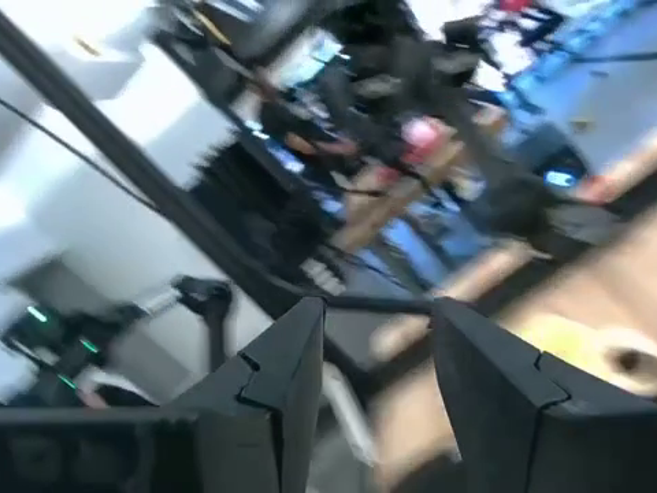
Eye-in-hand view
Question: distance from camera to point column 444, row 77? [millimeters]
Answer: Somewhere near 378 mm.

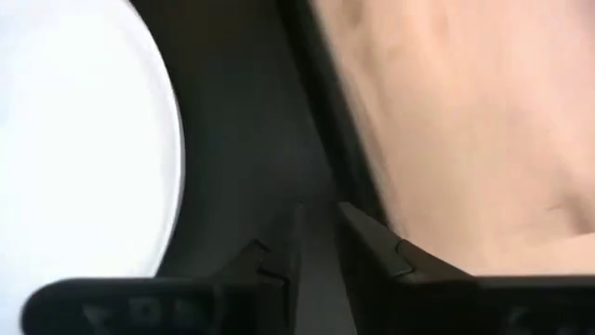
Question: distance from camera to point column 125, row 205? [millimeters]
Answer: Somewhere near 162 mm.

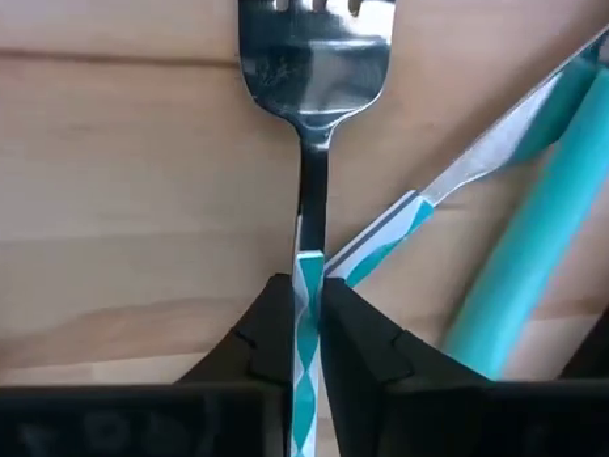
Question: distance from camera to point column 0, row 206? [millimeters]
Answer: Somewhere near 86 mm.

